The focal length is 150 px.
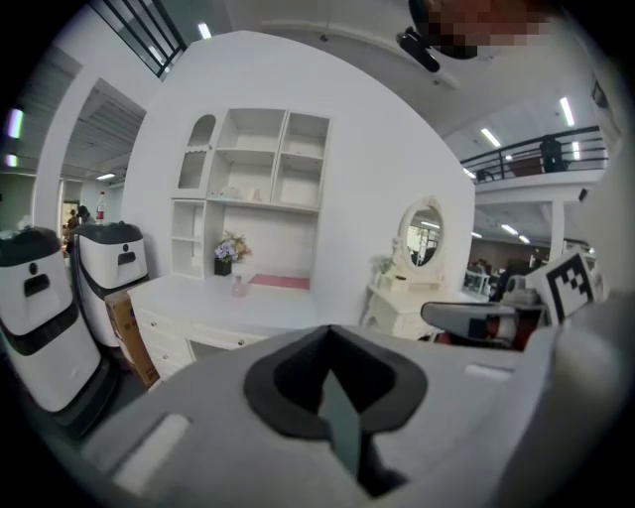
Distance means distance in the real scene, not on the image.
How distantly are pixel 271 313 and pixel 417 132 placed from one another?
187.3 centimetres

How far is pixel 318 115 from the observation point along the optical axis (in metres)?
0.724

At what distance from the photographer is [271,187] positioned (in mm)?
769

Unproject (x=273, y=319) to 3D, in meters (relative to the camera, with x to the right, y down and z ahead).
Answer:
(-0.199, 0.282, 0.576)

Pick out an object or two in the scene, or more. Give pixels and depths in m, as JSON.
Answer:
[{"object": "pink mat", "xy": [280, 283], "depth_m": 0.936}, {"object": "flower vase", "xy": [226, 260], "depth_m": 0.868}, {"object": "small container", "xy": [238, 287], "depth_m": 0.697}, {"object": "desk", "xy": [197, 299], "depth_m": 0.587}]

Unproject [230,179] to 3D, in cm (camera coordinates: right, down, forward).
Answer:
(-65.7, -53.5, 92.7)

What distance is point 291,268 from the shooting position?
109.3 cm

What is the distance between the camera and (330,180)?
1.029 meters

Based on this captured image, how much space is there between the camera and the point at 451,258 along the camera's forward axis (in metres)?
1.314

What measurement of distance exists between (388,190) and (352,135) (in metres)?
0.525

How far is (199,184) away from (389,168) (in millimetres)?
1357

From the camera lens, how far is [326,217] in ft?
3.509

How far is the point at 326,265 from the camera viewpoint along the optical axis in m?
1.126

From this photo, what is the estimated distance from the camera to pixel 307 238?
3.547 feet

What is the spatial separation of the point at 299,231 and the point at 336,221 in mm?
286

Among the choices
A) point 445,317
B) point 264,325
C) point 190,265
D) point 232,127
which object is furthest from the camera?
point 190,265

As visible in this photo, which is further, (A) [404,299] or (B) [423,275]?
(B) [423,275]

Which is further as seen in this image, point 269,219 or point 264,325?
point 269,219
